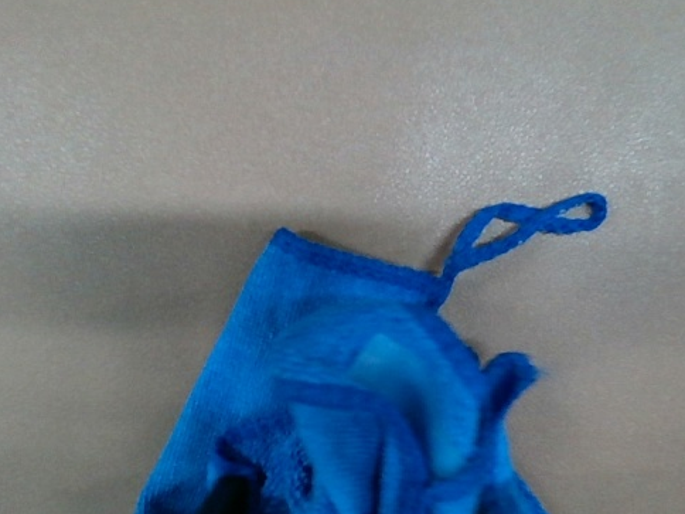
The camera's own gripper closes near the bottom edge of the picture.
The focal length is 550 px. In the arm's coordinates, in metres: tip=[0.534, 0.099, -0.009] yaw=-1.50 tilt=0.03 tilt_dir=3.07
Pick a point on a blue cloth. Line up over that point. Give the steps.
Blue cloth: pixel (337, 390)
Where the gripper would land: (343, 500)
Error right in the image ~ 0.002 m
Error up in the image ~ 0.047 m
Image right, in the arm's axes = (cos(yaw), sin(yaw)) = (cos(-1.50), sin(-1.50)) = (0.071, -0.997)
Image up, in the arm's axes = (-sin(yaw), cos(yaw)) = (0.997, 0.071)
Move = error right * image right + error up * image up = 0.002 * (0.071, -0.997) + 0.047 * (0.997, 0.071) = (0.047, 0.001) m
Target = tip + move = (0.534, 0.099) + (0.047, 0.001) = (0.581, 0.100) m
Length of the move = sqrt(0.047**2 + 0.001**2) = 0.047 m
Lined up before the move (within 0.02 m)? 0.047 >= 0.02, so no
